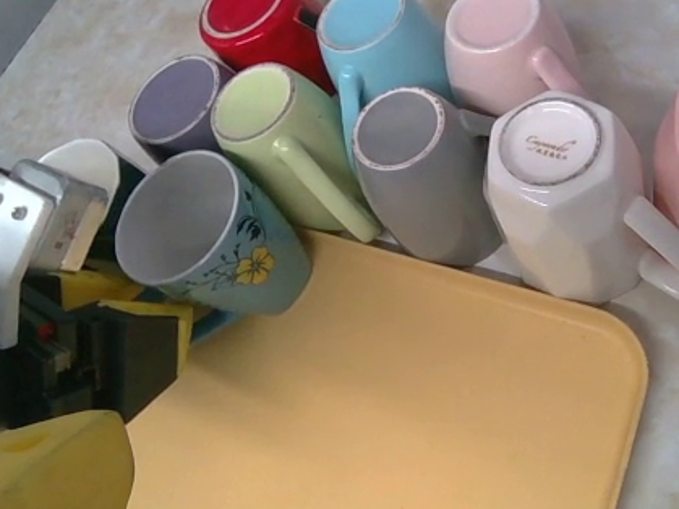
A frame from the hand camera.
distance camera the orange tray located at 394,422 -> It's about 0.36 m away.
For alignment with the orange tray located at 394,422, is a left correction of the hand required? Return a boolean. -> true
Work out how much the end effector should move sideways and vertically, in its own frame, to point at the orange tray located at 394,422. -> You'd move 0.02 m left and 0.20 m down.
